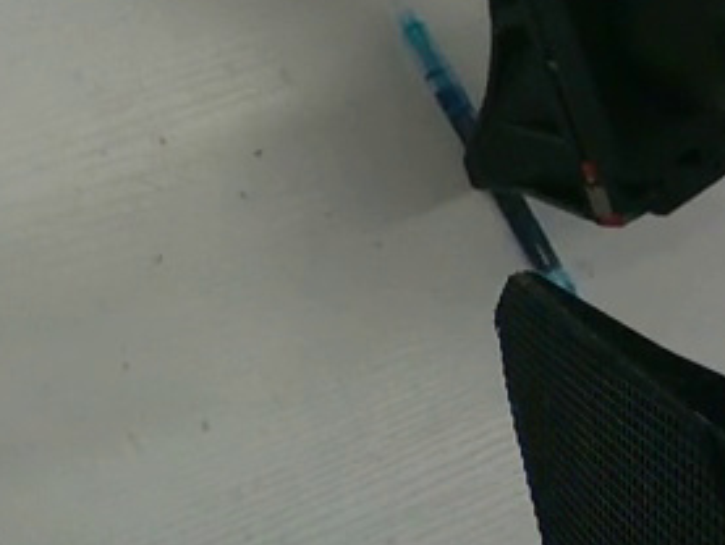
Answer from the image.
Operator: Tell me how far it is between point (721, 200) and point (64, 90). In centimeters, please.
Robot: about 24.4 cm
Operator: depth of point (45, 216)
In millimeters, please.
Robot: about 324 mm
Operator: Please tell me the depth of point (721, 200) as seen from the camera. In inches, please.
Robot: about 15.6 in
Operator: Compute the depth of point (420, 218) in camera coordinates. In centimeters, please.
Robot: about 36.2 cm
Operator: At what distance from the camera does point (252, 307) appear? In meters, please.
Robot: about 0.342 m
